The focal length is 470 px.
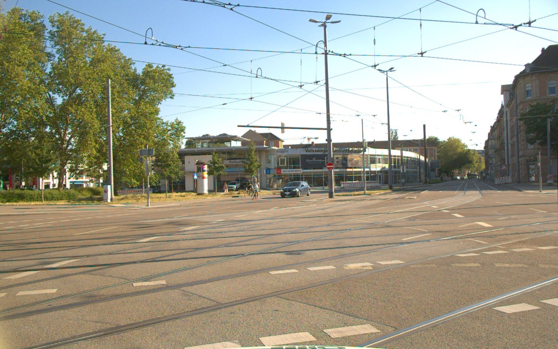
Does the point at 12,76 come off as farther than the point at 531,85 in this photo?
No

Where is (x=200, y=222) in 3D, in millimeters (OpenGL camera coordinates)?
(-3296, -1908, -18517)

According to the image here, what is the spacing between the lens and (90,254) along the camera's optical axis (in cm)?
1080

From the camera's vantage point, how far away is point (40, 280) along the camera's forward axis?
788cm

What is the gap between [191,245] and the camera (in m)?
11.6

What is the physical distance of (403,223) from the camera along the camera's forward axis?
51.5 ft

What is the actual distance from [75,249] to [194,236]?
331 cm

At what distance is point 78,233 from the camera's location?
1568 centimetres

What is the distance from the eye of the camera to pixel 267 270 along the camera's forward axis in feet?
26.6

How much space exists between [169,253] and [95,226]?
931 cm

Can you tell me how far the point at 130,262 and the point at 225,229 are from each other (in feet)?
20.1

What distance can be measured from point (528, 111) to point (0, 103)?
6185cm

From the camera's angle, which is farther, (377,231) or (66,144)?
(66,144)

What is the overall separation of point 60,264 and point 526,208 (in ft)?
60.8

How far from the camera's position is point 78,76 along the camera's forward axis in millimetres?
49181

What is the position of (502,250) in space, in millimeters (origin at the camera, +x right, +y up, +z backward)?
(4405, -1518, -9436)

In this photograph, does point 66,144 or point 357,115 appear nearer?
point 357,115

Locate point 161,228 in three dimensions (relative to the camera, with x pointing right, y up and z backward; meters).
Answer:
(-4.36, -1.91, -16.74)

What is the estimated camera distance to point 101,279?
7.79 metres

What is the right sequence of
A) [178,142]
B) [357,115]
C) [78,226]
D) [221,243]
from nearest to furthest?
[221,243], [78,226], [357,115], [178,142]

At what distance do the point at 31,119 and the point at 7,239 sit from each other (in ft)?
135

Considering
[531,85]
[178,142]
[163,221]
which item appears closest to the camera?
[163,221]

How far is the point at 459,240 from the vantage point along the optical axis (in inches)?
437
